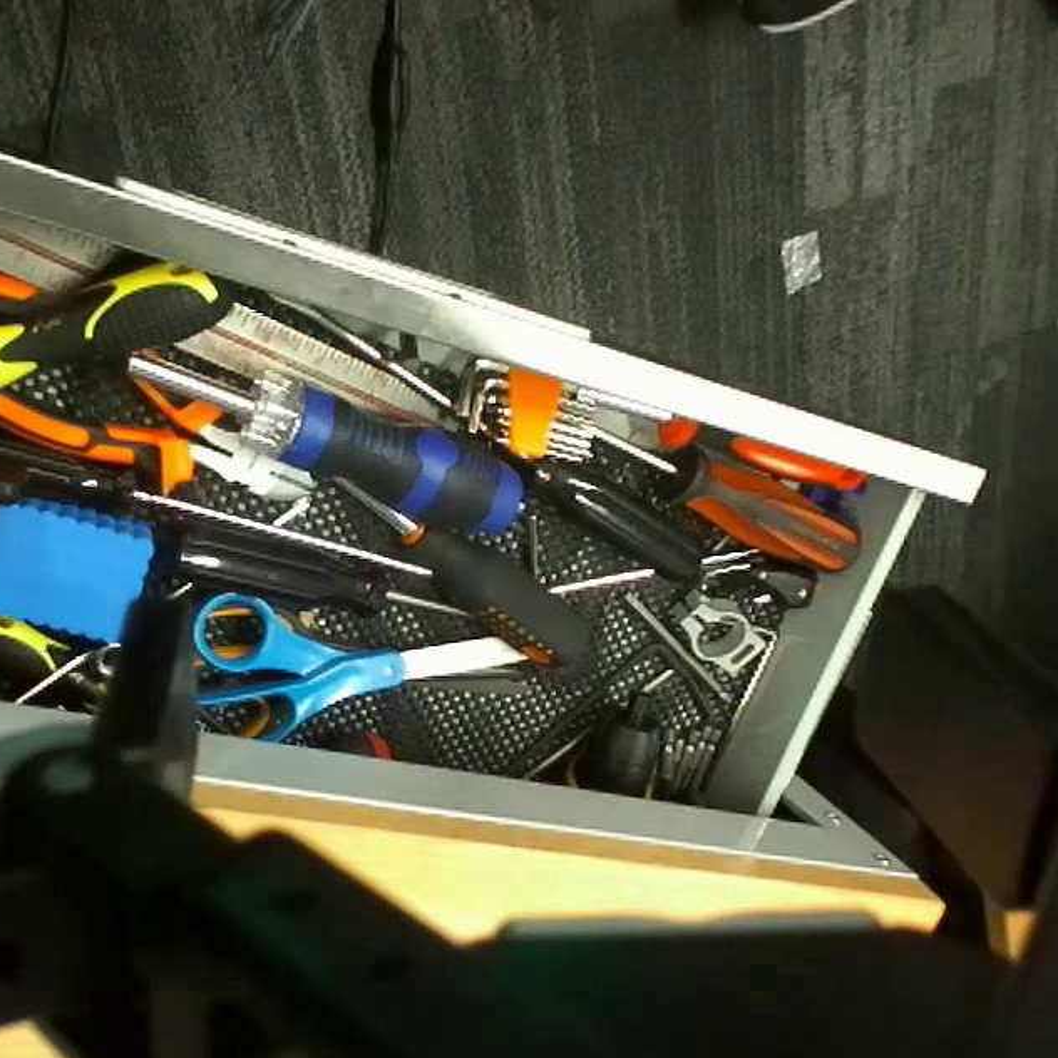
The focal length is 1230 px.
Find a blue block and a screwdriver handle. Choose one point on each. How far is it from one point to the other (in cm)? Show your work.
Blue block: pixel (61, 566), depth ~ 43.8 cm
Screwdriver handle: pixel (434, 479), depth ~ 47.8 cm
Gap in the image plane ~ 14.0 cm
Depth gap = 47.8 - 43.8 = 4.0 cm
Total distance = sqrt(gap in the image plane**2 + depth gap**2) = sqrt(14.0**2 + 4.0**2) = 14.6 cm
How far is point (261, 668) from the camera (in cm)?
49.8
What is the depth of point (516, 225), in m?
1.202
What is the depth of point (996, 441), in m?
1.470
